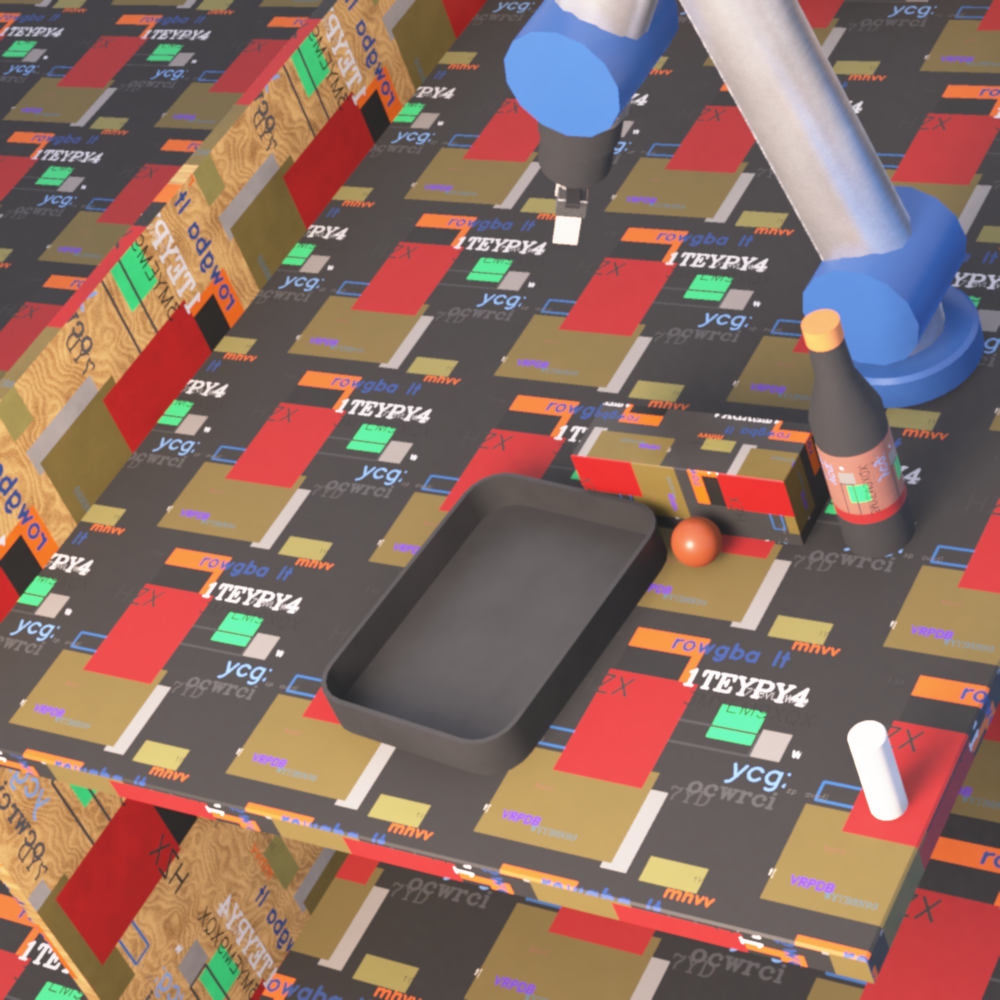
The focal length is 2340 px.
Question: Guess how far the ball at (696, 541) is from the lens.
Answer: 1.95 meters.

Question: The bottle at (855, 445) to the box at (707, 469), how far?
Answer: 0.15 meters.

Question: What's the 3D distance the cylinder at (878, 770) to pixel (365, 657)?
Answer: 0.51 meters.

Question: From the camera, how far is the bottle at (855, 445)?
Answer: 1.84 meters.

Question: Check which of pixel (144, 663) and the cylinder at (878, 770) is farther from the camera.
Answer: Pixel (144, 663).

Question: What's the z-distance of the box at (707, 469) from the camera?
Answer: 1.95 meters.

